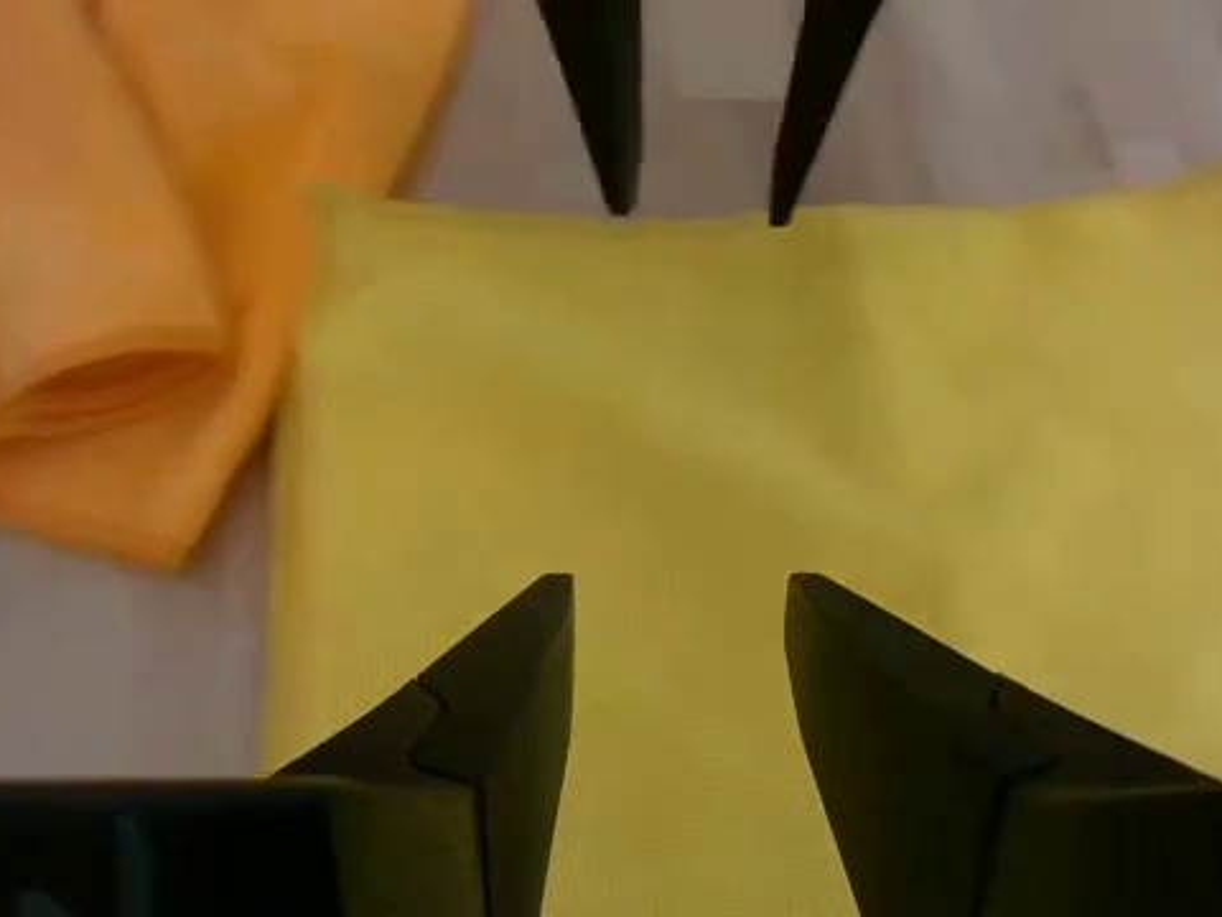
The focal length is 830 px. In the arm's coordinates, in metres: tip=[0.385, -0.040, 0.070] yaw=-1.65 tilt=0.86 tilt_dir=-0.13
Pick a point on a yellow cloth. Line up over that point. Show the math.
Yellow cloth: pixel (1060, 416)
Spot straight below the gripper: (645, 724)
Offset right in the image ≈ 0.112 m
Offset up in the image ≈ 0.080 m
Image right, in the arm's axes = (cos(yaw), sin(yaw)) = (cos(-1.65), sin(-1.65)) = (-0.079, -0.997)
Image up, in the arm's axes = (-sin(yaw), cos(yaw)) = (0.997, -0.079)
Move = offset right × image right + offset up × image up = 0.112 × (-0.079, -0.997) + 0.080 × (0.997, -0.079) = (0.071, -0.118) m
Goal = tip + move = (0.385, -0.040) + (0.071, -0.118) = (0.456, -0.158) m
Distance to move = √(0.071² + (-0.118)²) = 0.138 m
Lined up to begin with (within 0.02 m)? 0.138 ≥ 0.02, so no
